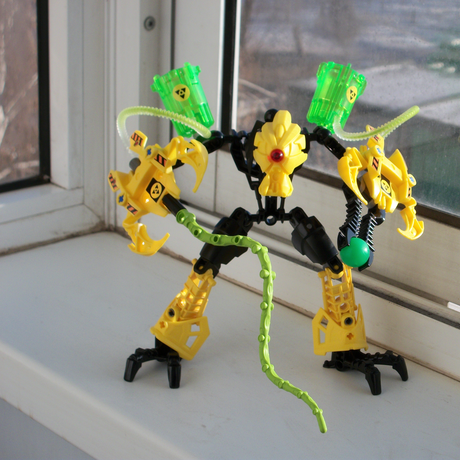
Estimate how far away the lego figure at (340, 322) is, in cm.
70.5
